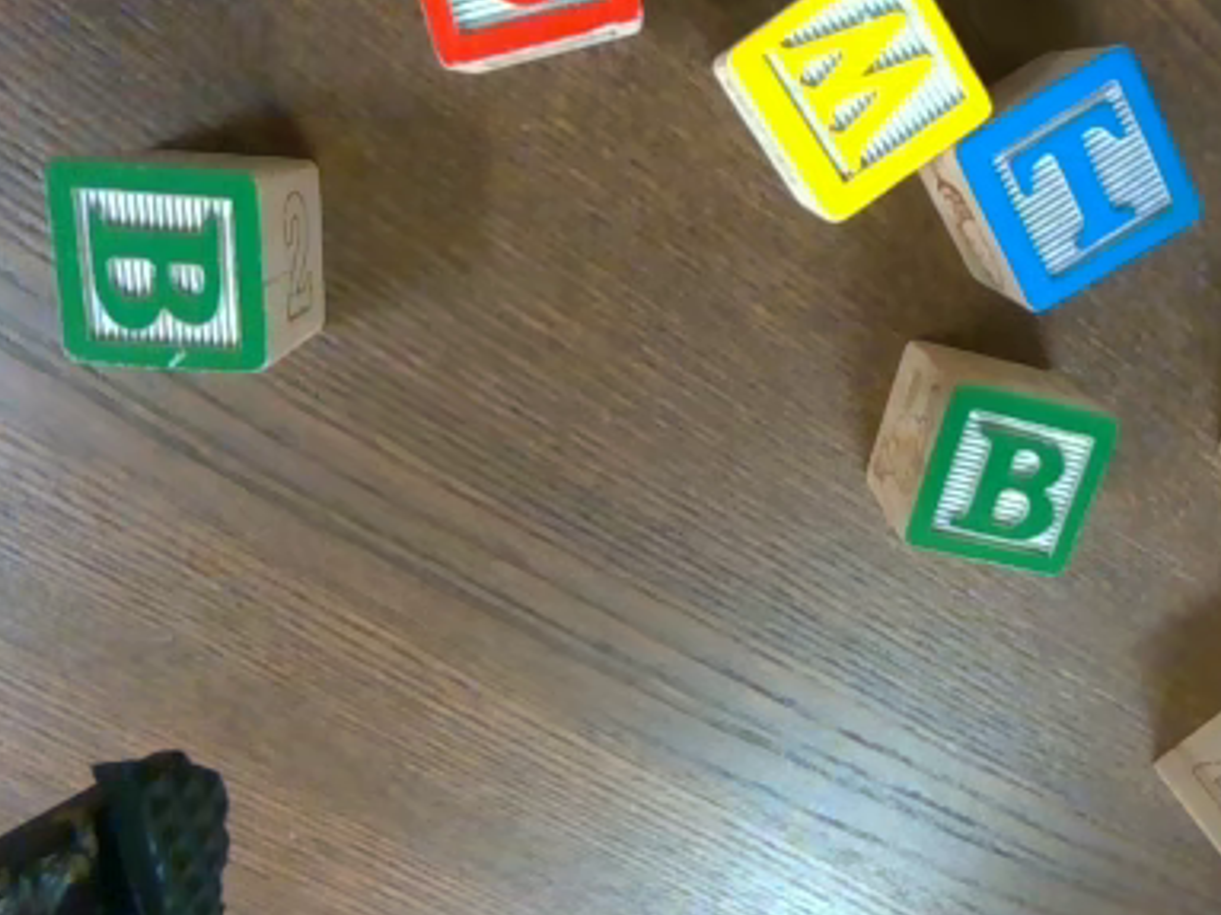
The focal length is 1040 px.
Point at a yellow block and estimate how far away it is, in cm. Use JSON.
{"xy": [855, 90], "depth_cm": 15.2}
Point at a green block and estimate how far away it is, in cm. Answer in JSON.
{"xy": [183, 227], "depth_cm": 15.0}
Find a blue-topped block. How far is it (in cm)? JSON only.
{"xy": [1063, 186], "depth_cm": 15.9}
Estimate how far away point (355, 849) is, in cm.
22.1
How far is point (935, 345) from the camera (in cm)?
19.6
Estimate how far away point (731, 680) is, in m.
0.216
